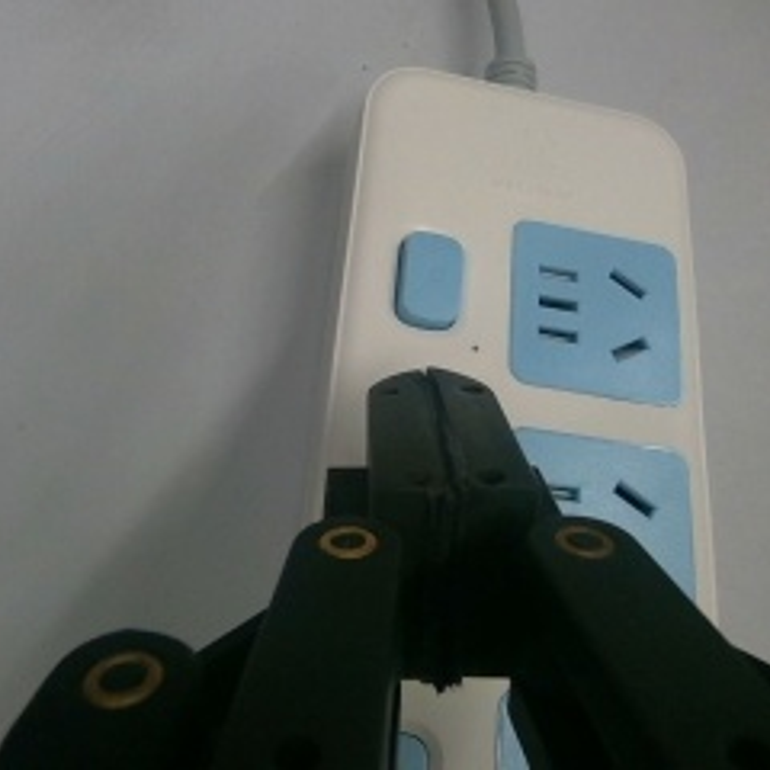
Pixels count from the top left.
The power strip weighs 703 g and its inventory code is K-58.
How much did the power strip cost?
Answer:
I can't tell the power strip's price from a photo.
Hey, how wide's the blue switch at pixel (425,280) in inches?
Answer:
0.5
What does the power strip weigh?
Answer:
The power strip weighs 703 g.
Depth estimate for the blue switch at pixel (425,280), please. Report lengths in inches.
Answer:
4.9
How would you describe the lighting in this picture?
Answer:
Dim, with soft shadows
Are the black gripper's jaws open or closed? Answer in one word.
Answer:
Closed
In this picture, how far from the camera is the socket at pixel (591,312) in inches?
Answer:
5.1
